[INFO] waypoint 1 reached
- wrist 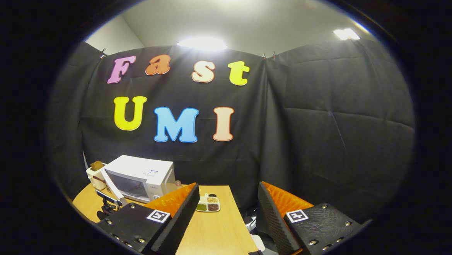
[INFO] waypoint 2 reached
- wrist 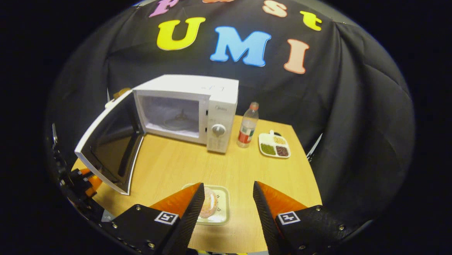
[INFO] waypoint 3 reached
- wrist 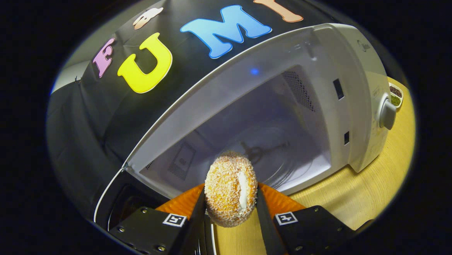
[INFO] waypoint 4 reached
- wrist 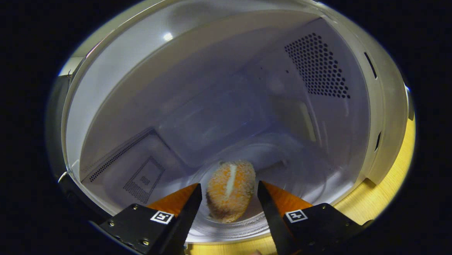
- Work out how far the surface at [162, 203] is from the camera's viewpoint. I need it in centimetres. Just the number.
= 7.9
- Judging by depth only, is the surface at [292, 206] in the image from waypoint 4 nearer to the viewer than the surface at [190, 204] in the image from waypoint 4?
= Yes
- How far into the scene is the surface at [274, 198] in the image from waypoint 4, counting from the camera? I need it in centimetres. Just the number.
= 8.6
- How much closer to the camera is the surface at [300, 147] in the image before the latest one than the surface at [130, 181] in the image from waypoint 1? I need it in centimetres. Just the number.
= 38.1
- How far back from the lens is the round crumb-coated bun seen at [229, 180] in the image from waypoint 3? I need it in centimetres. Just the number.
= 10.6
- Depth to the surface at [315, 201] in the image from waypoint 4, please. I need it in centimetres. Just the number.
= 9.0
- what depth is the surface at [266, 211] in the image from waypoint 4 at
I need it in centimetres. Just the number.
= 8.4
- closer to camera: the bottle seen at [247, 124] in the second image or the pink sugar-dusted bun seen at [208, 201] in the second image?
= pink sugar-dusted bun
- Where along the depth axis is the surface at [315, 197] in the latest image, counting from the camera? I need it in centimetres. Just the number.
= 9.6
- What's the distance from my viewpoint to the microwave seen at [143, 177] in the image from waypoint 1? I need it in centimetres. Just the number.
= 47.2
